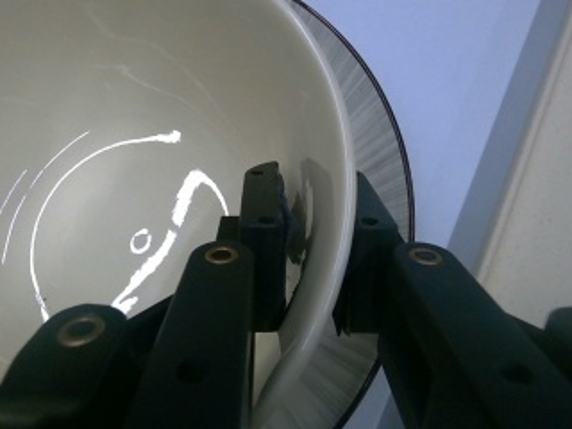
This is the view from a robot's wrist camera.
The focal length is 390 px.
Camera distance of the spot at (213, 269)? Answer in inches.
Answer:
2.8 inches.
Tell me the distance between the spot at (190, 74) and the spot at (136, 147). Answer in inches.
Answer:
1.5 inches.
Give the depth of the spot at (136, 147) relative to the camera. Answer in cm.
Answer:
14.7 centimetres.
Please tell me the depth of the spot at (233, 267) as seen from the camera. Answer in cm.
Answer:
7.2 centimetres.
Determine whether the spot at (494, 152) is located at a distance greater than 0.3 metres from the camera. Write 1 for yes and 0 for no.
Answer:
0
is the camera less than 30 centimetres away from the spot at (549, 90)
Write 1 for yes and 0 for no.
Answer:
1
